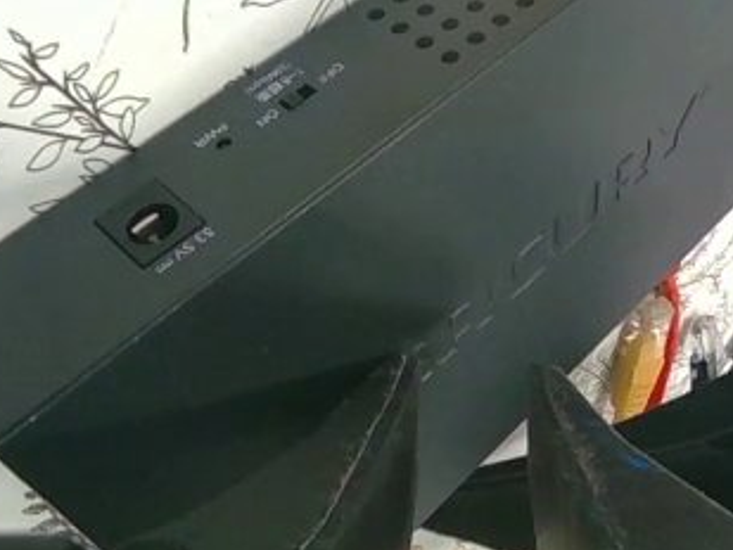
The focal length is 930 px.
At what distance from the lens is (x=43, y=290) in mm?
113

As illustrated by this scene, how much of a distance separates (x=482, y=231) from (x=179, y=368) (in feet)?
0.181

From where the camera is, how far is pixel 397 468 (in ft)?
0.364

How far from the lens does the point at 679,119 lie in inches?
6.94

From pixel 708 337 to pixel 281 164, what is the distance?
28.4cm

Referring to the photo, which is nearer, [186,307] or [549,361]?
[186,307]

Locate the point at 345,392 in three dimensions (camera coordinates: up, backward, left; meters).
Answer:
(-0.018, -0.143, 0.003)

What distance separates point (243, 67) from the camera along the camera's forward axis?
129mm

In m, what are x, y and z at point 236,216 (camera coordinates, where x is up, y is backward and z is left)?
(0.007, -0.115, 0.015)

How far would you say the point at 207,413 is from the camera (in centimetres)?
12.1

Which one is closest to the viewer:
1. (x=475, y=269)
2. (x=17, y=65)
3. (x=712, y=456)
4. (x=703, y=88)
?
(x=17, y=65)

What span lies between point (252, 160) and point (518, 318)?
71 millimetres

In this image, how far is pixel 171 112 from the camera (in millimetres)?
126

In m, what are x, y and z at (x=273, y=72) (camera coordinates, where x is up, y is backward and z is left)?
(0.028, -0.129, 0.012)

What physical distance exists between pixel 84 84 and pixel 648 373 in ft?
0.770

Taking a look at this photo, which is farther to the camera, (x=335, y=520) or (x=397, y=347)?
(x=397, y=347)

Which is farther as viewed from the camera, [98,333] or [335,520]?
[98,333]

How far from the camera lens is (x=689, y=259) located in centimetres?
29.8

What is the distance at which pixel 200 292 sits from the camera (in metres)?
0.110

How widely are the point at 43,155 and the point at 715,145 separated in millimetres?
139

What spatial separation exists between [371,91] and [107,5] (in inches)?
1.33

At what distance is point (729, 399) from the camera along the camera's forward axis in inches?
8.39

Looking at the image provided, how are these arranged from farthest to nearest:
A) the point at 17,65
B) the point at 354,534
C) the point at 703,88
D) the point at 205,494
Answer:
the point at 703,88 > the point at 205,494 > the point at 17,65 > the point at 354,534
